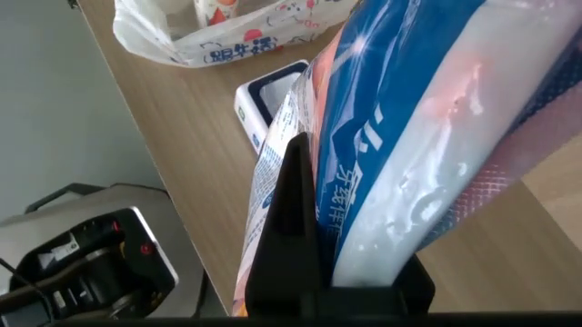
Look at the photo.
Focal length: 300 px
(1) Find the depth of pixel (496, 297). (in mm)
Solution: approx. 422 millimetres
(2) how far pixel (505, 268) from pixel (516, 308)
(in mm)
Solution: approx. 54 millimetres
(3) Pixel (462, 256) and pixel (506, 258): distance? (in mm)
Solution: approx. 75 millimetres
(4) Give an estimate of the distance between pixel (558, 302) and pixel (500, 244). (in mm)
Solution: approx. 114 millimetres
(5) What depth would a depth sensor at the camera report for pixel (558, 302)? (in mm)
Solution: approx. 438 millimetres
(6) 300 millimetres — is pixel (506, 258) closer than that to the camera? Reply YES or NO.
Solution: NO
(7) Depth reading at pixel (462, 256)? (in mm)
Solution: approx. 430 millimetres
